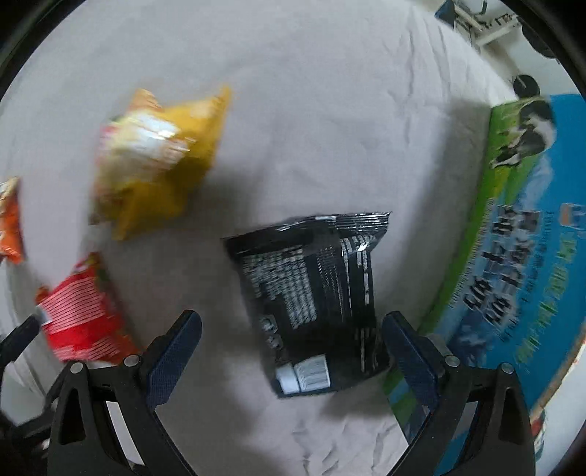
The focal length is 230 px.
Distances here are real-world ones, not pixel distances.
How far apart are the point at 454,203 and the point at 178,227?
0.208 metres

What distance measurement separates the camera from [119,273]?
0.141 metres

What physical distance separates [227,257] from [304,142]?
9.0cm

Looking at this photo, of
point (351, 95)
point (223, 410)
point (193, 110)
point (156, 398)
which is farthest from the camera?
point (223, 410)

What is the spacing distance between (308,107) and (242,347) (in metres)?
0.179

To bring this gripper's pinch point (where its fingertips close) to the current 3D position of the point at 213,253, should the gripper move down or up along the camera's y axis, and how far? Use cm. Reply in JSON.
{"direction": "up", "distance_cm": 3.3}

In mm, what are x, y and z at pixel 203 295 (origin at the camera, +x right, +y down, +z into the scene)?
(-63, 34, 151)

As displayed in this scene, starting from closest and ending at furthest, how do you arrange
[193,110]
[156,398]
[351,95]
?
1. [156,398]
2. [193,110]
3. [351,95]

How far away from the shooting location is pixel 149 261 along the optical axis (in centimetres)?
14.2

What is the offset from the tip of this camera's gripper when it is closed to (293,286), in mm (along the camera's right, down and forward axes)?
(0, -14, 3)

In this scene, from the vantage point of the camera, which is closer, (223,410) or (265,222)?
(265,222)

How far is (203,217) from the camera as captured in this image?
0.457 feet

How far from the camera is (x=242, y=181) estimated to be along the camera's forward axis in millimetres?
136

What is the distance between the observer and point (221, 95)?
0.122 m

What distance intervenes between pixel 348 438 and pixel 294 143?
1.067 ft

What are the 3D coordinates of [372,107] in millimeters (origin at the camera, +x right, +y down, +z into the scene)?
(57, -99, 129)

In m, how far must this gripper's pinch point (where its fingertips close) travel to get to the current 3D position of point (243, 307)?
0.043

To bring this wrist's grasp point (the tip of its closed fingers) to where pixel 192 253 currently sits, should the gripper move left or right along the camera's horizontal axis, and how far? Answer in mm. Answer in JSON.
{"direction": "left", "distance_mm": 68}

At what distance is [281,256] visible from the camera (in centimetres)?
13.3

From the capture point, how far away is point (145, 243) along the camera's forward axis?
139 millimetres

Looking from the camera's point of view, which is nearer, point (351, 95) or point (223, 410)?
point (351, 95)

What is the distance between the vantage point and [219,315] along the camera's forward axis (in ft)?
0.507

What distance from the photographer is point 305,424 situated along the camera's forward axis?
19.0 centimetres

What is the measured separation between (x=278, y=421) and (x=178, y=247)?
19.9 cm

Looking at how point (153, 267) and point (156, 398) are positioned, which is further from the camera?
point (153, 267)

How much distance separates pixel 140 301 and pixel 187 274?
0.052 metres

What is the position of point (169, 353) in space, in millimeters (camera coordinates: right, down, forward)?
(-51, 44, 77)
